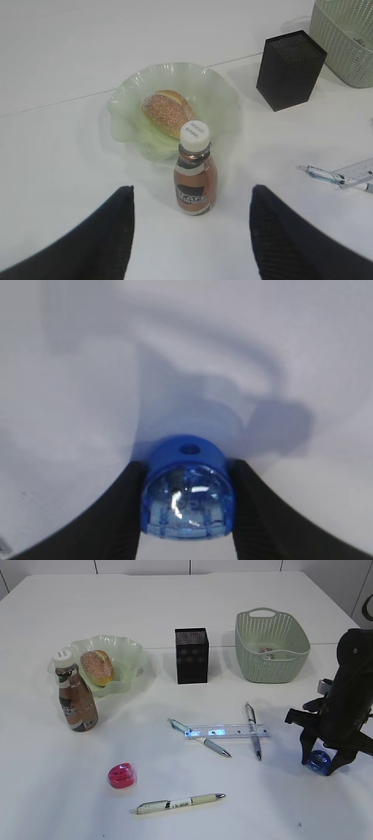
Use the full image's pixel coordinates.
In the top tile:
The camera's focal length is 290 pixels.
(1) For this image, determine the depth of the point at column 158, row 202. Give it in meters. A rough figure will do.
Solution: 0.42 meters.
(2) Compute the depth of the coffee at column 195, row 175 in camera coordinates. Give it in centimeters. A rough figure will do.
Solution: 33 centimeters.
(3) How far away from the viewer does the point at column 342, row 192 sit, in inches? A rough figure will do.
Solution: 17 inches.
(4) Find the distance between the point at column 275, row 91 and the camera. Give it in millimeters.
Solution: 501 millimeters.
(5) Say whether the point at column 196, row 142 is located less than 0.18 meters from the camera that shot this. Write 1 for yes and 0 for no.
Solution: 0
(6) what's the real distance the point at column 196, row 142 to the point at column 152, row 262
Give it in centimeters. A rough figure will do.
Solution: 19 centimeters.
